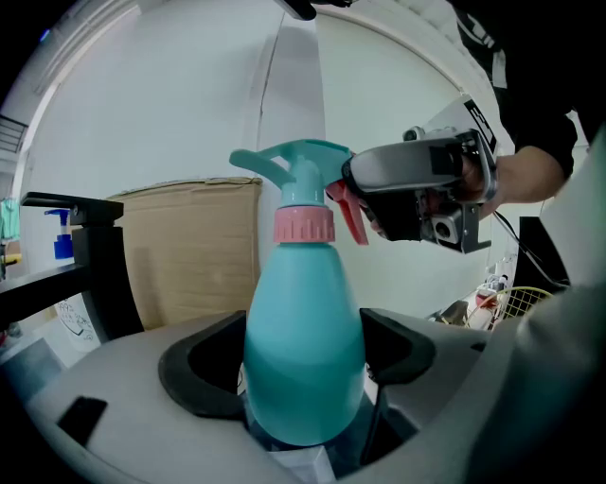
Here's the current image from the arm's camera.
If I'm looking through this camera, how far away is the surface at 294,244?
It's 2.6 inches away.
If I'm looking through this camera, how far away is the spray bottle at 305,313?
It's 2.2 inches away.
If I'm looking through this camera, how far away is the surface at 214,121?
It's 6.2 inches away.
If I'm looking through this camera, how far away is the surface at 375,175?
It's 3.1 inches away.
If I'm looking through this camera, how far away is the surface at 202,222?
It's 6.0 inches away.
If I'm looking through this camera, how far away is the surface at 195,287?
It's 6.2 inches away.
